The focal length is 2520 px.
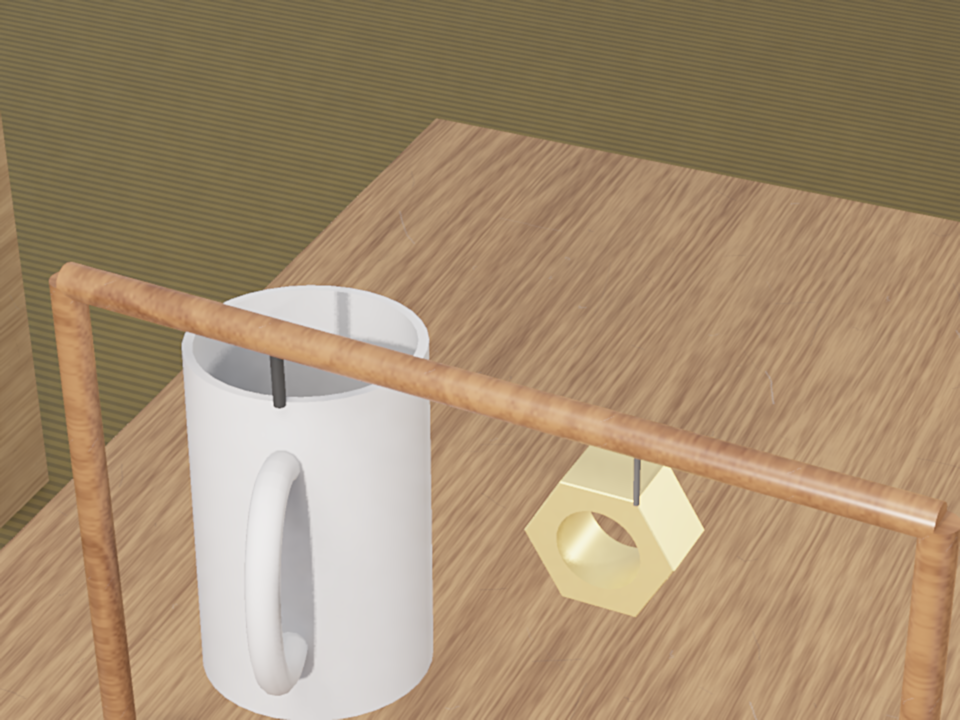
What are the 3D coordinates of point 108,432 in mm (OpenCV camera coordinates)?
(-372, 73, 2521)

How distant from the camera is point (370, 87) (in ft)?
10.36

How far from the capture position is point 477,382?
2.187 feet

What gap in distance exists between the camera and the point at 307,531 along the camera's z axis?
2.388ft

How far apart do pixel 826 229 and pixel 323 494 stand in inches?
36.74

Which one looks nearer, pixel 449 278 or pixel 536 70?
pixel 449 278

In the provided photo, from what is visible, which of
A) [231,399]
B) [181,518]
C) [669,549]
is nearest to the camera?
[669,549]

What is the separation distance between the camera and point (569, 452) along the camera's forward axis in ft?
4.61

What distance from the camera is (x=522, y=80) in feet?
10.40

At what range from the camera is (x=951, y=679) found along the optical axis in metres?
1.24

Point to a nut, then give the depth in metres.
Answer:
[597, 555], 0.694 metres

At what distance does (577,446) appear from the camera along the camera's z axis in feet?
4.62

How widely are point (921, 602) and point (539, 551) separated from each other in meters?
0.11

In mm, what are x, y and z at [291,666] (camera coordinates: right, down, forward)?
(-55, 89, 733)

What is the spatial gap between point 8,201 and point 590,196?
0.80m

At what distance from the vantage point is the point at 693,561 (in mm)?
1318

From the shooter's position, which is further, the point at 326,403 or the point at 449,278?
the point at 449,278

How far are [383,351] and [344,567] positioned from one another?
86mm
